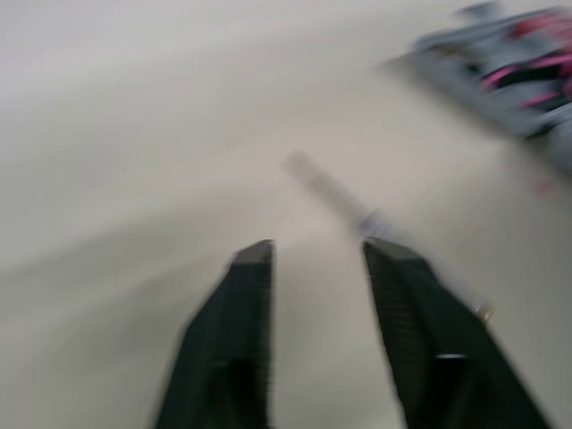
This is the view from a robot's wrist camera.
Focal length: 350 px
Input: Estimate the camera's range to the point at (241, 273).
(A) 7.4 centimeters
(B) 23.3 centimeters
(C) 13.1 centimeters
Output: A
Input: Estimate the camera's range to the point at (507, 132).
(A) 23.1 centimeters
(B) 59.1 centimeters
(C) 37.0 centimeters
Output: A
Input: Estimate the camera's range to the point at (418, 266).
(A) 7.6 centimeters
(B) 4.9 centimeters
Output: A
Input: Estimate the camera's range to the point at (343, 200).
(A) 31.1 centimeters
(B) 18.8 centimeters
(C) 11.4 centimeters
Output: B
